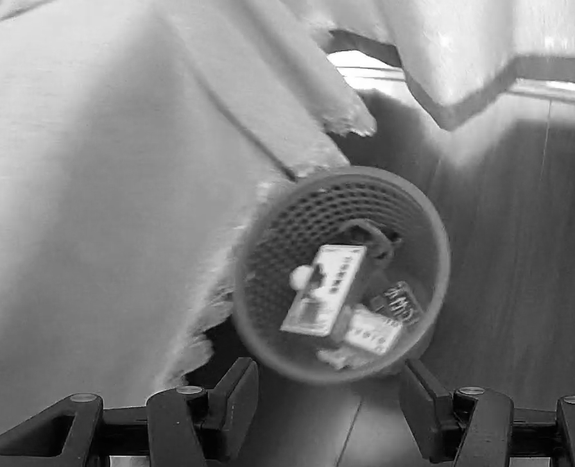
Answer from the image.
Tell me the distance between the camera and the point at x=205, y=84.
about 44.2 cm
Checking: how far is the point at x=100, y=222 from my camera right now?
about 38.2 cm
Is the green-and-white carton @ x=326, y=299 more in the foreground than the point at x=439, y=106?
yes
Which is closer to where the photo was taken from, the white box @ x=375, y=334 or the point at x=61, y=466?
the point at x=61, y=466
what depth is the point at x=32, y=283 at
about 34.7 cm
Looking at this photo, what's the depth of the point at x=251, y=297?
about 47.0 cm
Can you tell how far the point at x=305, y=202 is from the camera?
about 50.3 cm
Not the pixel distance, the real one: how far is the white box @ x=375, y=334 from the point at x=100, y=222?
about 26.1 cm
